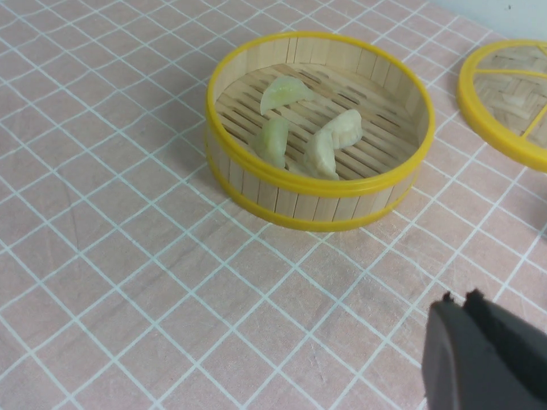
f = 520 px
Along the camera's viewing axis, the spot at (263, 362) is 39.8 centimeters out.
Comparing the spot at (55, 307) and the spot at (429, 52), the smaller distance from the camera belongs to the spot at (55, 307).
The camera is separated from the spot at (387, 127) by 53.3 centimeters.
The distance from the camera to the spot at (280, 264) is 45.2 centimeters.
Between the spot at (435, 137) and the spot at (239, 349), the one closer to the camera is the spot at (239, 349).
